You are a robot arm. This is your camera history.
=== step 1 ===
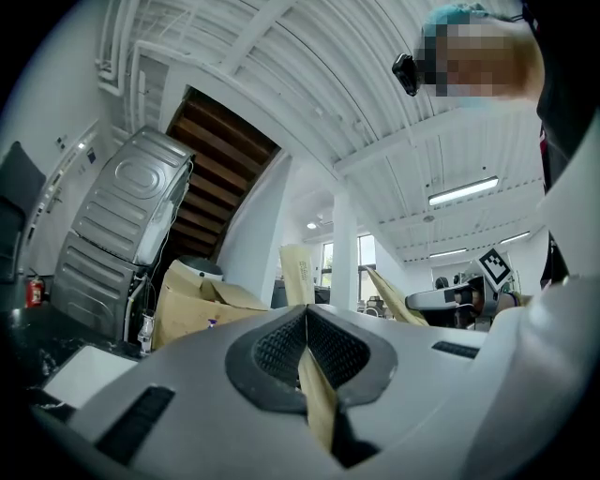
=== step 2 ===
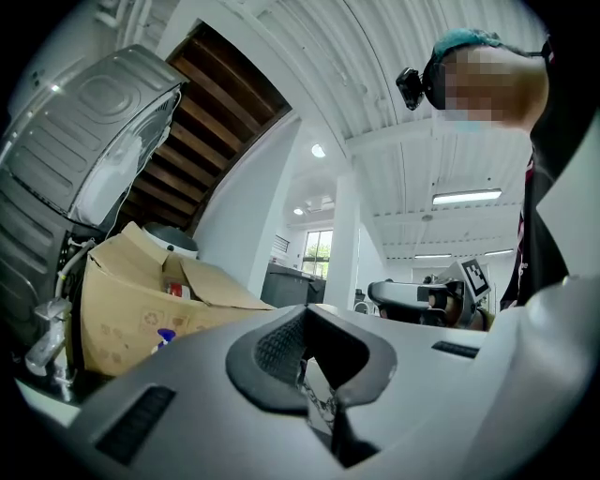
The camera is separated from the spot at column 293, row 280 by 107 centimeters.
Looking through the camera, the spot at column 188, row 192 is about 146 centimeters away.
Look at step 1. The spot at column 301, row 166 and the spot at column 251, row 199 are 93 centimeters apart.
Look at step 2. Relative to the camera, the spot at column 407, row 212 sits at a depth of 254 centimeters.
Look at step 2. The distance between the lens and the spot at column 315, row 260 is 499 centimeters.
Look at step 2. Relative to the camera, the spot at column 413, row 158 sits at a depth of 147 centimeters.
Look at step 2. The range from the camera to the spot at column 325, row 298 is 127 centimeters.
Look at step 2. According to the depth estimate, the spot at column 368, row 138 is 132 centimeters from the camera.
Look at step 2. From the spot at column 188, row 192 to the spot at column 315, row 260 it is 424 centimeters.
